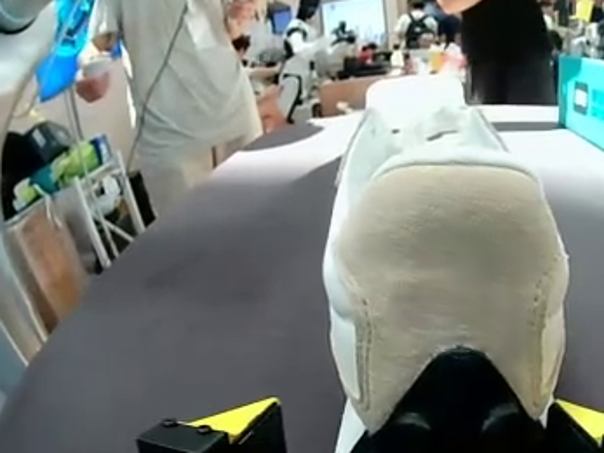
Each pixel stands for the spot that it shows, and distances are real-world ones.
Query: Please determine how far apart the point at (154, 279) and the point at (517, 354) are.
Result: about 32.4 cm
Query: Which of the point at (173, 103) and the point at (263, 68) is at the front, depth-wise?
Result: the point at (173, 103)
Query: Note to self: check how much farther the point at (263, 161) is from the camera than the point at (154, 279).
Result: about 30.3 cm
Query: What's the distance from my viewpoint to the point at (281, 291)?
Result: about 25.9 cm
